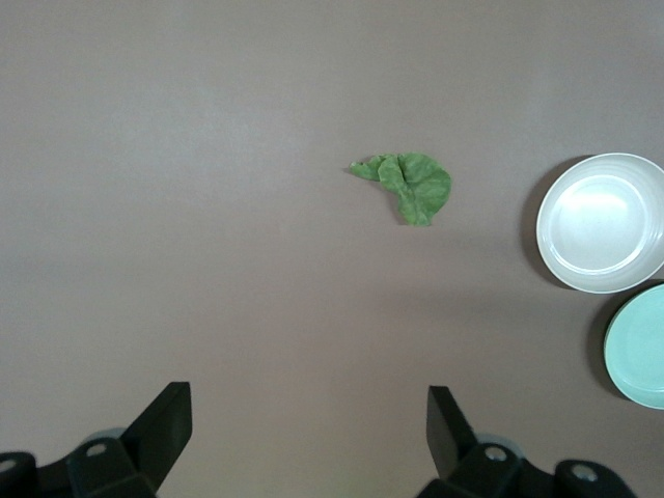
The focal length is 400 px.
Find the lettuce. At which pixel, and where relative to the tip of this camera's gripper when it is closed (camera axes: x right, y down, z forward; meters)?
(414, 184), offset (0.123, -0.161, 0.409)

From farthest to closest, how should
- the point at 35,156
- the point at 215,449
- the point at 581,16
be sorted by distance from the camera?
the point at 215,449
the point at 35,156
the point at 581,16

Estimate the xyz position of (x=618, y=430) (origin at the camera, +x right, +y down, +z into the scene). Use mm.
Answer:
(450, 280, 632)

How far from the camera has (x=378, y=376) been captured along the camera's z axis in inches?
24.82

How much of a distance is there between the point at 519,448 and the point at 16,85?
0.942 metres

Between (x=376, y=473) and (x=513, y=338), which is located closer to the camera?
(x=513, y=338)

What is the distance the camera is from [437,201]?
57.7cm

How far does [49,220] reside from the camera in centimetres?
60.7

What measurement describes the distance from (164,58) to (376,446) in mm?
670

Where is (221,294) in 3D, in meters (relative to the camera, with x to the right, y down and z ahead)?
(-0.175, 0.062, 0.617)

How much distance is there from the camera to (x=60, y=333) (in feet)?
2.085

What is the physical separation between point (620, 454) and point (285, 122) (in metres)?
0.737

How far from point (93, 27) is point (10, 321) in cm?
46.7

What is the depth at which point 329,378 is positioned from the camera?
0.633m

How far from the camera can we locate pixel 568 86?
0.555 meters

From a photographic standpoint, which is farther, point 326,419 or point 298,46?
point 326,419

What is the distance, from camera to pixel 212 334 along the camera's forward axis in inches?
24.72

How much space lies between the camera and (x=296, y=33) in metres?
0.555
